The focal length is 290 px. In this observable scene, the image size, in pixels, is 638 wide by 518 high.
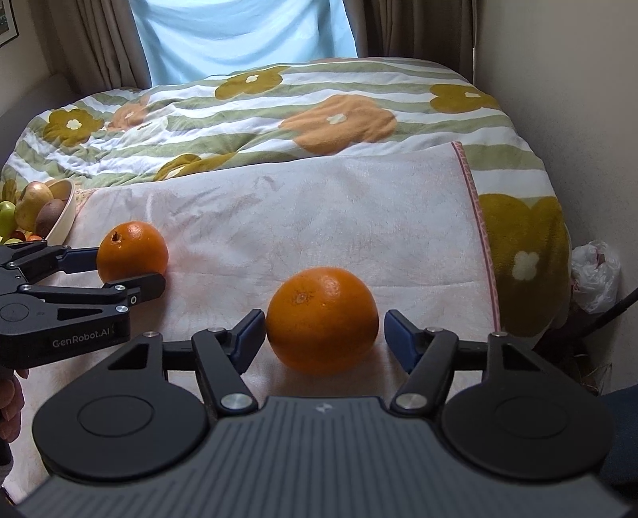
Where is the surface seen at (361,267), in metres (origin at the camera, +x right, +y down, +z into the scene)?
(0.026, 0.015, 0.196)

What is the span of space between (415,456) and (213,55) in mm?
1685

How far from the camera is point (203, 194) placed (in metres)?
0.270

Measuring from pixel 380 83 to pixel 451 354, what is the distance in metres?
0.929

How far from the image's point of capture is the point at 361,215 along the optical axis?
8.89 inches

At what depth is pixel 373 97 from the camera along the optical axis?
76.4 centimetres

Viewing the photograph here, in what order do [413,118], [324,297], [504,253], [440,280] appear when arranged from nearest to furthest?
[324,297] < [440,280] < [504,253] < [413,118]

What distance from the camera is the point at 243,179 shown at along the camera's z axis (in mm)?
280

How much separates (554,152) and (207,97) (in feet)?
3.725

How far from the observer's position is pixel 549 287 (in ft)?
1.254

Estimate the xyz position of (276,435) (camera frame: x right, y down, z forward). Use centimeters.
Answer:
(-0.8, 3.6, 4.7)

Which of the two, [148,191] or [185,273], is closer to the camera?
[185,273]

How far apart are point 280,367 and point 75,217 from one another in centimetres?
34.4

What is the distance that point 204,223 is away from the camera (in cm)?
24.3

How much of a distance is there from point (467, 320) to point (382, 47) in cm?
136.1

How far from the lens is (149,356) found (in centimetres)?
7.0

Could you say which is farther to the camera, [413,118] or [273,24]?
[273,24]

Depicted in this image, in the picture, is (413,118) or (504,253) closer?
(504,253)

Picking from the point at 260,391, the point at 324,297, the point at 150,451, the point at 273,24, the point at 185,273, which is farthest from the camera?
the point at 273,24

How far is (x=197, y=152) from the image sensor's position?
27.82 inches

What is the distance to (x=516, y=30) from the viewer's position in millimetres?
602

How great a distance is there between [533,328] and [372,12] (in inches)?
51.41

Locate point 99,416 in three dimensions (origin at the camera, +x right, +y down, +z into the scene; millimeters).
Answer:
(-46, 36, 41)
